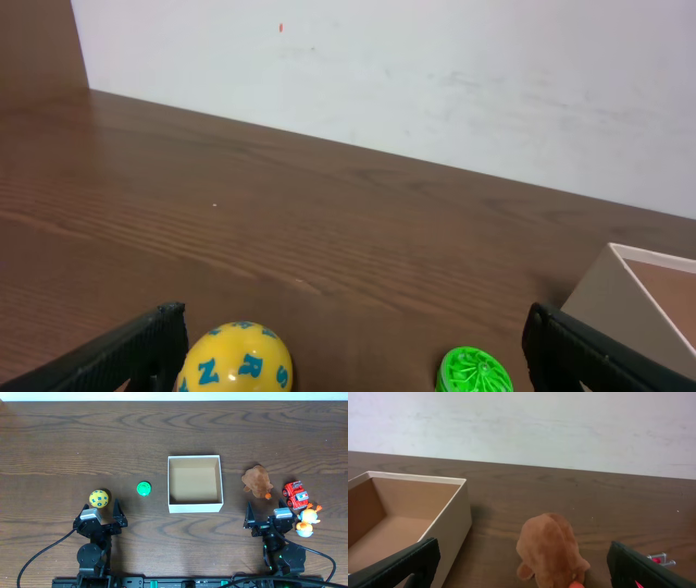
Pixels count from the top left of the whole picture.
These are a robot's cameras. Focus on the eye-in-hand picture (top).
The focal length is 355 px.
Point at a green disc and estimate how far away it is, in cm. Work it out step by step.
Position in the image: (474, 373)
Edges: (439, 369), (505, 369)
Size in pixels = 505 - 439 = 66 px
Real size ~ 4.9 cm
Depth = focal length * real size / size in pixels = 355 * 4.9 / 66 = 26.4 cm
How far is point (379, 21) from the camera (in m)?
0.512
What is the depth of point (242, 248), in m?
0.357
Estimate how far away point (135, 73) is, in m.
0.608
